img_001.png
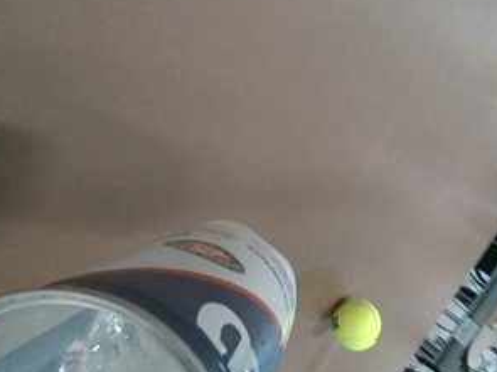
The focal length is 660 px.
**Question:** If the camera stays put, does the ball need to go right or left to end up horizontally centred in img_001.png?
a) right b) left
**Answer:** b)

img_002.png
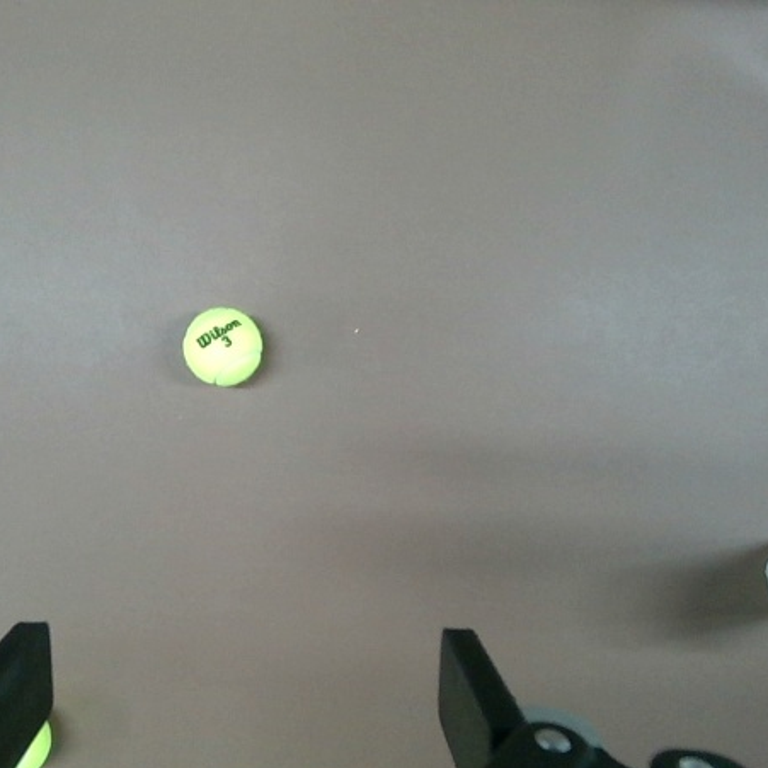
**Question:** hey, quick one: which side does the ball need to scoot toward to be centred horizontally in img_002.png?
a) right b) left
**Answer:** a)

